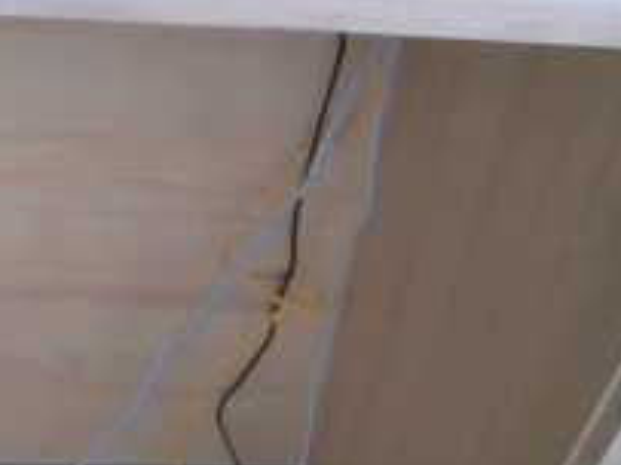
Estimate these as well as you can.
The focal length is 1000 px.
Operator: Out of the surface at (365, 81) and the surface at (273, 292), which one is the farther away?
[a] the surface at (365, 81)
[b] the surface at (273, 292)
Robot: b
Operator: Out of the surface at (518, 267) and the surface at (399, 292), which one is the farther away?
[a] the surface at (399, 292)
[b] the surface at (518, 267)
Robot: a
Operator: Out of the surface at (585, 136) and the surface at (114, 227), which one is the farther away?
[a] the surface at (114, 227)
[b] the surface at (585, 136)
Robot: a
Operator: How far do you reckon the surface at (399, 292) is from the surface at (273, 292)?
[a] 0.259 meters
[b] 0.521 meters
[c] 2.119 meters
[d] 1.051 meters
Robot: a
